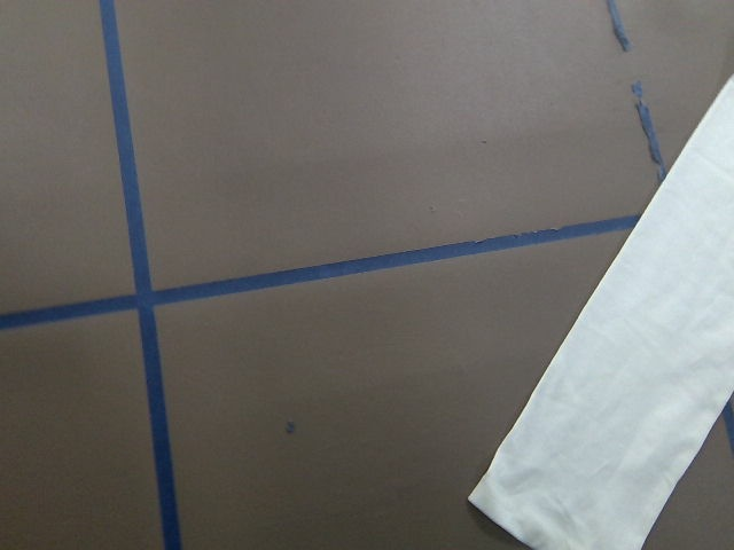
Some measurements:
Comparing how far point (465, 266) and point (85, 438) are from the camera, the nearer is point (85, 438).
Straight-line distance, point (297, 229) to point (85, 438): 18.6 cm.
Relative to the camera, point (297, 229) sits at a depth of 37.2 cm.
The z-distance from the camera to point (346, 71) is 40.1 cm.
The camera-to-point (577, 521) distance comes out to 36.3 cm.
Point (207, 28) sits 38.8 cm from the camera.
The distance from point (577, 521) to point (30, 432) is 35.7 cm.
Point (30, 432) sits 32.1 cm from the camera.
